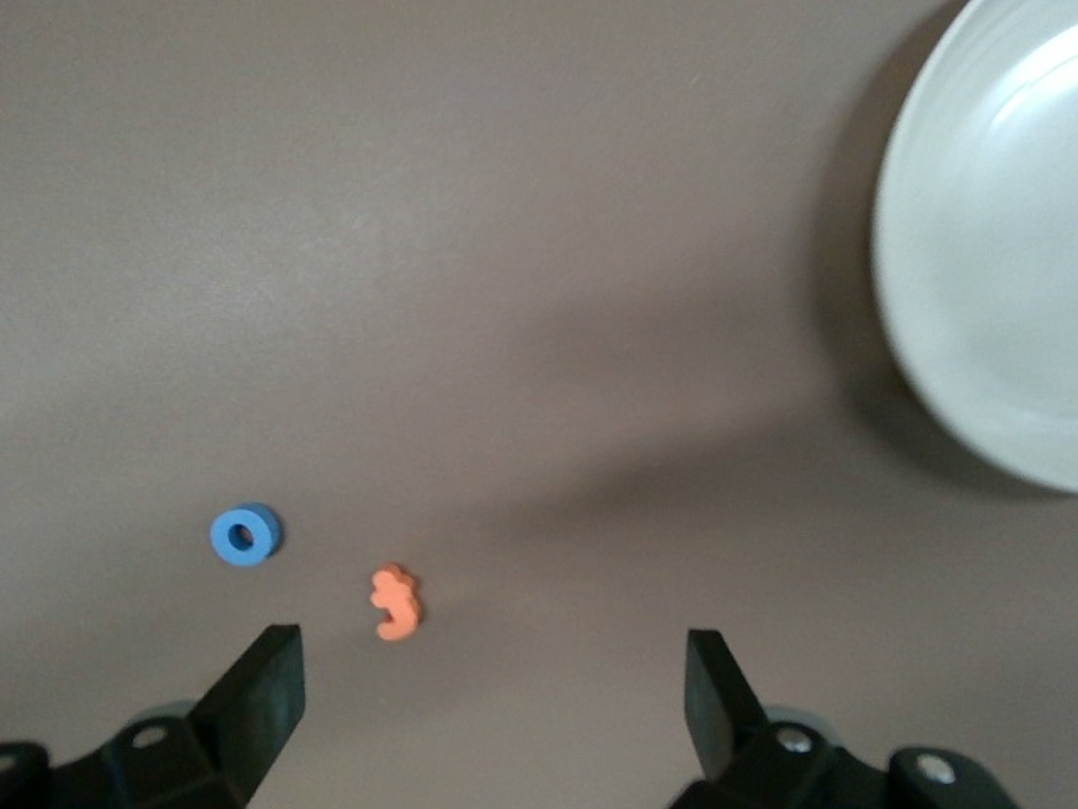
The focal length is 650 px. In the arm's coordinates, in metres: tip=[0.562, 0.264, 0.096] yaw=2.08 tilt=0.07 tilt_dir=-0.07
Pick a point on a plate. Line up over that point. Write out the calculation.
Plate: pixel (974, 228)
Where the gripper would land: (524, 509)
Gap right in the image: about 0.164 m
Gap up in the image: about 0.107 m
Image right, in the arm's axes = (cos(yaw), sin(yaw)) = (cos(2.08), sin(2.08)) = (-0.487, 0.873)
Image up, in the arm's axes = (-sin(yaw), cos(yaw)) = (-0.873, -0.487)
Move = gap right * image right + gap up * image up = 0.164 * (-0.487, 0.873) + 0.107 * (-0.873, -0.487) = (-0.173, 0.091) m
New position = tip + move = (0.562, 0.264) + (-0.173, 0.091) = (0.389, 0.355) m
Length of the move = sqrt((-0.173)^2 + 0.091^2) = 0.195 m
Lined up already (within 0.02 m)? 0.195 >= 0.02, so no
